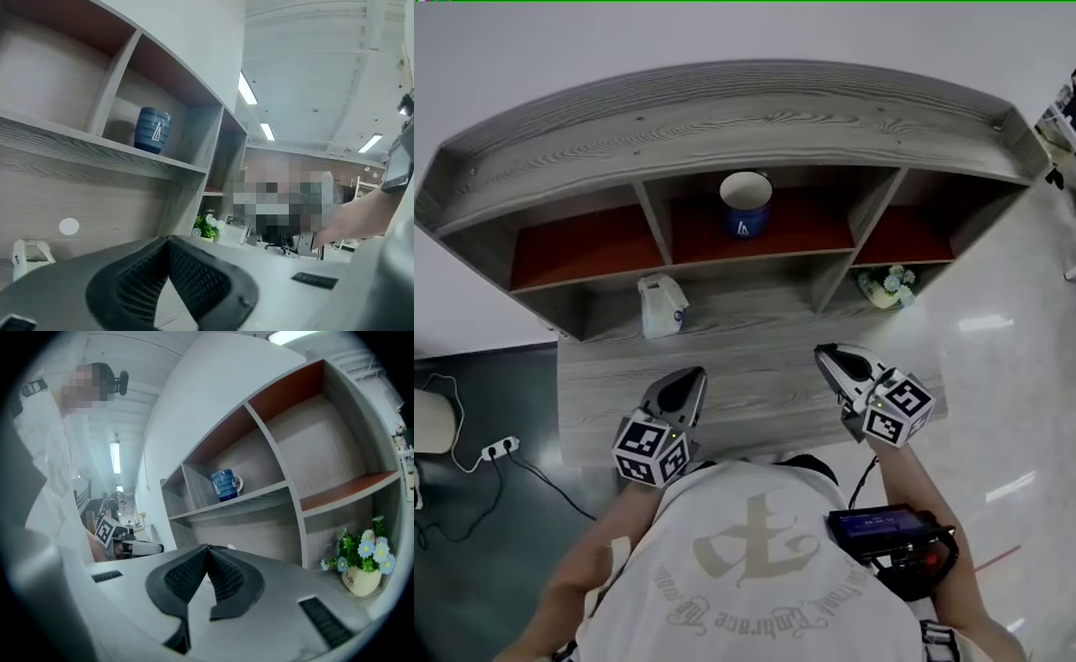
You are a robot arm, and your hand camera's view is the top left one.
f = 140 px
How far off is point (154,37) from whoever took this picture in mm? 200 millimeters
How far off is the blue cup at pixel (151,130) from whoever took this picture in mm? 274 millimeters
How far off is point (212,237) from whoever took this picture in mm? 565 millimeters
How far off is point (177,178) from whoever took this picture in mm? 476 millimeters
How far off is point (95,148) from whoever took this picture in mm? 248 millimeters
